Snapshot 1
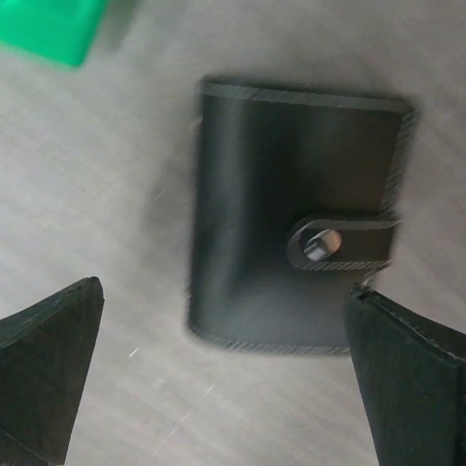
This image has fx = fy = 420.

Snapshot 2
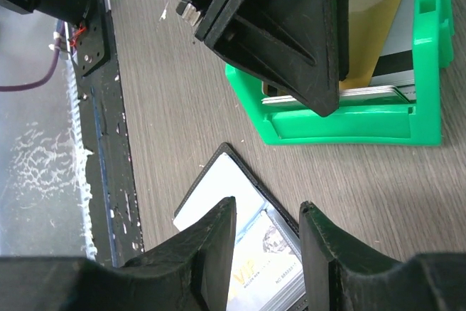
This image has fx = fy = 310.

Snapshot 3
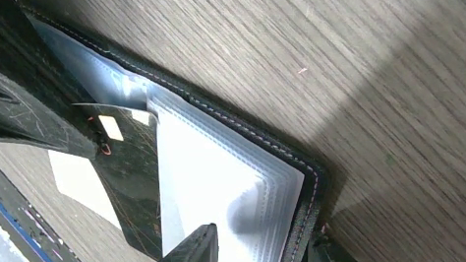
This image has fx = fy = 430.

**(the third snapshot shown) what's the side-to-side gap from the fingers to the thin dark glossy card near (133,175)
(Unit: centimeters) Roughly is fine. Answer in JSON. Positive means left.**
{"left_cm": 5}

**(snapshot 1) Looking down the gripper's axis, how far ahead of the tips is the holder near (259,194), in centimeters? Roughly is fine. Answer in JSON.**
{"answer_cm": 3}

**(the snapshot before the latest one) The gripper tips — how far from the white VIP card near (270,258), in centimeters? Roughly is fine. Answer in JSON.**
{"answer_cm": 11}

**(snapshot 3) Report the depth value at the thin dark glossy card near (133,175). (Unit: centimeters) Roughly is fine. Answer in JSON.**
{"answer_cm": 18}

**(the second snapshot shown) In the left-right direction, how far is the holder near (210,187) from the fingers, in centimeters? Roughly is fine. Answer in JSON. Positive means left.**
{"left_cm": 6}

